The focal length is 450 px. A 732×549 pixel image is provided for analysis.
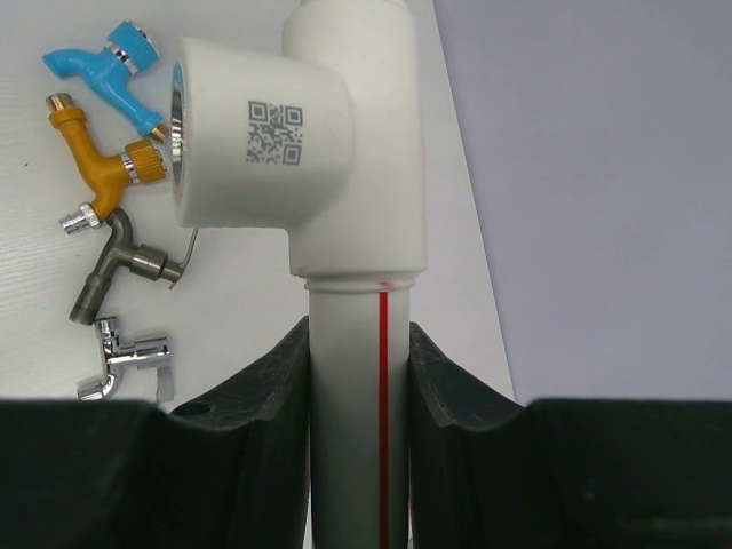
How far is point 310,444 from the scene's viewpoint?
111mm

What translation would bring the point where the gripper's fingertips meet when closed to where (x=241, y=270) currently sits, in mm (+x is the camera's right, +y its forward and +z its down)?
(-132, 332, -22)

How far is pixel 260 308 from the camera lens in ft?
1.616

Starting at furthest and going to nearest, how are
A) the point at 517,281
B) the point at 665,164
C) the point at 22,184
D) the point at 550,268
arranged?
1. the point at 517,281
2. the point at 550,268
3. the point at 665,164
4. the point at 22,184

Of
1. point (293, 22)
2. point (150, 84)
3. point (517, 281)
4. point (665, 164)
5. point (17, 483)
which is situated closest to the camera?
point (17, 483)

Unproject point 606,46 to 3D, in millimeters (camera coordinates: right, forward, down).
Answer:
(254, 471, -242)

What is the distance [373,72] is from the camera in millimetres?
97

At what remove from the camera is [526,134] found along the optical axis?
0.581m

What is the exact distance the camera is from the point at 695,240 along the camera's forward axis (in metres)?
0.459

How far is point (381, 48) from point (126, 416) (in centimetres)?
9.1

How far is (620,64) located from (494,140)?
18.4 centimetres

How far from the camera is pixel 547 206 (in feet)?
1.933

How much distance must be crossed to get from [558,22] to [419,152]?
20.26 inches

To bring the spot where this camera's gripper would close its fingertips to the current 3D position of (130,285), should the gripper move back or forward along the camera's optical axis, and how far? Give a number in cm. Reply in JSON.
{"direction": "forward", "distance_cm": 27.3}

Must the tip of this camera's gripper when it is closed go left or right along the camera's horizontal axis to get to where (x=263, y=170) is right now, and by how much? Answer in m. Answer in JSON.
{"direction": "left", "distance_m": 0.017}

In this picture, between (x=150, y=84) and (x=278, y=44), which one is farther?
(x=278, y=44)

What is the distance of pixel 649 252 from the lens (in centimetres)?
50.0

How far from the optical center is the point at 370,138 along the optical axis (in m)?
0.097

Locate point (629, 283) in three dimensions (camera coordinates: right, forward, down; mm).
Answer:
(312, 529, 11)

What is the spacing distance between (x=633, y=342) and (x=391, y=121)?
56.5 cm

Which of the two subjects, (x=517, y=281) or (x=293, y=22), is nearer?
(x=293, y=22)

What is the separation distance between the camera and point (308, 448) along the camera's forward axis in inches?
4.26

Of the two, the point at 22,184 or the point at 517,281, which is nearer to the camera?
the point at 22,184

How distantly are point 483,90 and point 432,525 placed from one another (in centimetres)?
63.0

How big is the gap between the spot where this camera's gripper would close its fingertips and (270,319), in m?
0.367

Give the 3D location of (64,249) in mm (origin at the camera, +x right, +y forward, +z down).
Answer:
(-268, 392, -21)

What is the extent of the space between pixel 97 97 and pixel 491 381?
62.7 centimetres
